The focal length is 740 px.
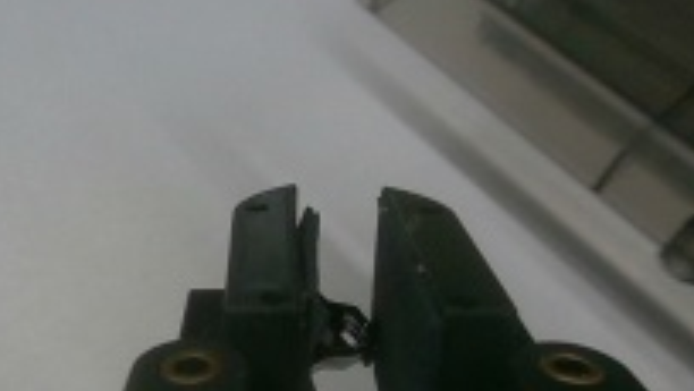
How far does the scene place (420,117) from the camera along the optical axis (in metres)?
0.266

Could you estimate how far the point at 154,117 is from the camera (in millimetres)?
252

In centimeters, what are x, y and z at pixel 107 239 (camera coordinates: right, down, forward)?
(-7.5, 1.4, 22.5)

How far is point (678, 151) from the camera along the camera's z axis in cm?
14.9

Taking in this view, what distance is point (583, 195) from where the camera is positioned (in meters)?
0.255

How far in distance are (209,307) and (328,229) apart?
0.489ft

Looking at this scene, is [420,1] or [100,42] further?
[100,42]

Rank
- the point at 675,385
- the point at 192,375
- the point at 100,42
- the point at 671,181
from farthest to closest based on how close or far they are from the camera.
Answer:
1. the point at 100,42
2. the point at 675,385
3. the point at 671,181
4. the point at 192,375

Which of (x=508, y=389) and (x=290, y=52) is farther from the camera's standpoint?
(x=290, y=52)

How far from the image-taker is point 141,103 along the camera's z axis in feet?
0.836

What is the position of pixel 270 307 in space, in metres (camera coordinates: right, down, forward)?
(-0.008, 0.012, 0.075)

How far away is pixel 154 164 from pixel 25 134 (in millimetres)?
47

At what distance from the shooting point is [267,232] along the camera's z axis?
0.300 feet

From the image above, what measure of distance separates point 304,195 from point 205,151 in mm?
37

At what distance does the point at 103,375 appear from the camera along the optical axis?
0.202m

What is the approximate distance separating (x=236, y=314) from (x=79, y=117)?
19.6cm

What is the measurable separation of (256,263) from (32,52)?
0.705 ft

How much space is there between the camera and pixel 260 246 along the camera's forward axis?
0.289ft

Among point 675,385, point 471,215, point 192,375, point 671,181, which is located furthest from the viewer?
point 471,215

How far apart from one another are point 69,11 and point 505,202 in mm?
175

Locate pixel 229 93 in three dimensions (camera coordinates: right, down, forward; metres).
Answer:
(-0.042, -0.036, 0.262)

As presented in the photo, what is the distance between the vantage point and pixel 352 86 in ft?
0.884

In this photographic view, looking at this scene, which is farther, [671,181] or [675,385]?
[675,385]
